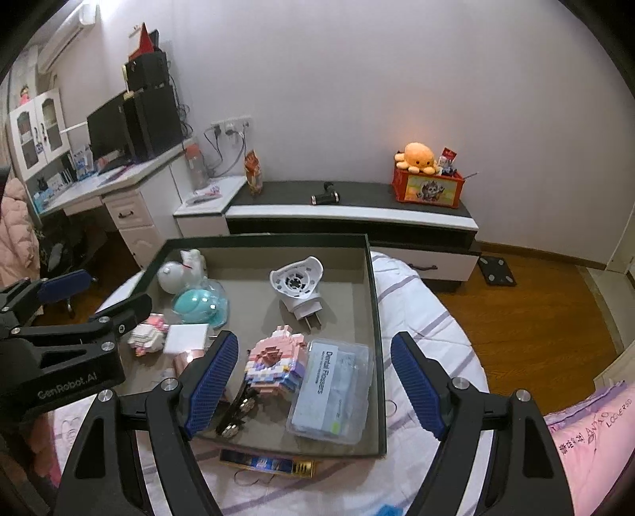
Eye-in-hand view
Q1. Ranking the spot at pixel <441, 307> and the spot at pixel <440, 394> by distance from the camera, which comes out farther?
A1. The spot at pixel <441, 307>

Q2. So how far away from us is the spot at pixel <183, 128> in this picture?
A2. 107.6 centimeters

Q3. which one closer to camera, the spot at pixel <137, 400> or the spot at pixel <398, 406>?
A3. The spot at pixel <137, 400>

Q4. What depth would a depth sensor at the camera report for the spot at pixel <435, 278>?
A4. 114.2 centimeters

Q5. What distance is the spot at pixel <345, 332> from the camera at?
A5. 25.3 centimeters

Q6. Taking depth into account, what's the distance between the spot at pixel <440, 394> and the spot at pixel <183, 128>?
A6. 153.3 centimeters

